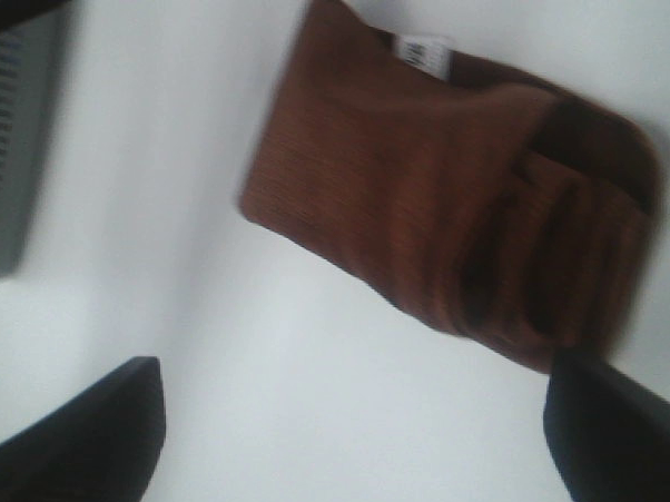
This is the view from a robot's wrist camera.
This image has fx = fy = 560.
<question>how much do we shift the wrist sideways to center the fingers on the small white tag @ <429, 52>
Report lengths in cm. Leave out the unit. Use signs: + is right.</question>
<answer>4.0</answer>
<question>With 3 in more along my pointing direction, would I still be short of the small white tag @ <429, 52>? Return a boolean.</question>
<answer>true</answer>
